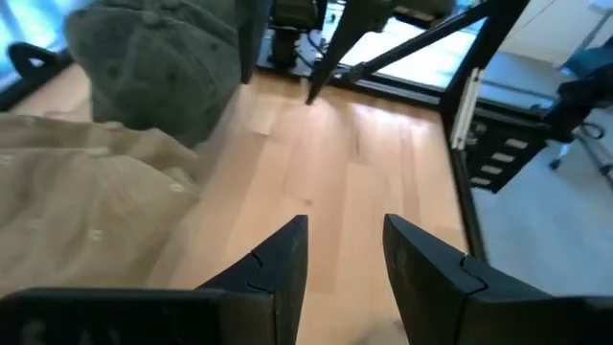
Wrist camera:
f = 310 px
- Please compare pixel column 168, row 250 and pixel column 79, row 264 and say which is nearer to the camera. Answer in a sentence.
- Pixel column 79, row 264 is nearer the lens.
- Check: pixel column 95, row 68 nearer than 22 cm to camera? Return a boolean.
- False
- What depth would a depth sensor at the camera report for pixel column 384, row 65? Tell me briefly.
- About 61.5 cm from the camera.
- 20 cm — is pixel column 325, row 254 closer than that to the camera? Return a boolean.
- False
- From this vantage point, how far off is pixel column 315, row 41? Answer in a sentence.
- I'd estimate 68.5 cm.
- Give the depth of pixel column 331, row 63 relative to the camera. Answer in a sentence.
- Pixel column 331, row 63 sits about 21.3 cm away.
- Could you tell me how far apart pixel column 315, row 41 and pixel column 325, row 254 really are? Answer in a sentence.
- They're about 48.8 cm apart.
